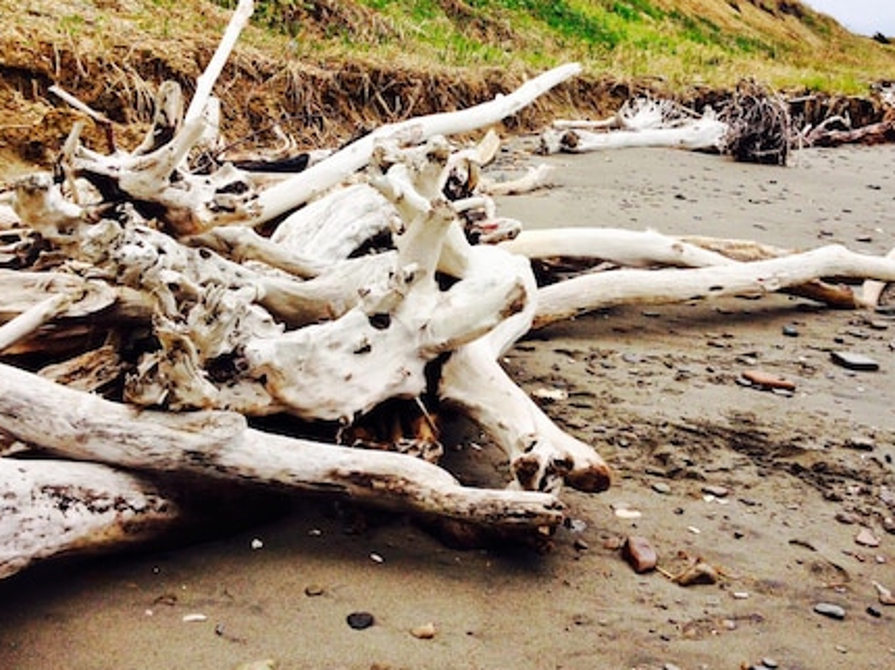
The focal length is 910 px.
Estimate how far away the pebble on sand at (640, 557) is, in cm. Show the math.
Opposite edges: (640, 537), (640, 574)
Real span: about 10.3 cm
Span in pixels = 574 - 537 = 37 px
Depth = focal length * real span / span in pixels = 910 * 10.3 / 37 = 253.3 cm
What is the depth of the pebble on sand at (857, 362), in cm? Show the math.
Opposite edges: (830, 356), (880, 368)
Real span: about 24.7 cm
Span in pixels = sqrt((880 - 830)^2 + (368 - 356)^2) = 51 px
Depth = focal length * real span / span in pixels = 910 * 24.7 / 51 = 440.7 cm
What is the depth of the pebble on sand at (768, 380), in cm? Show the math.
Opposite edges: (740, 375), (795, 389)
Real span: about 25.1 cm
Span in pixels = sqrt((795 - 740)^2 + (389 - 375)^2) = 57 px
Depth = focal length * real span / span in pixels = 910 * 25.1 / 57 = 400.7 cm
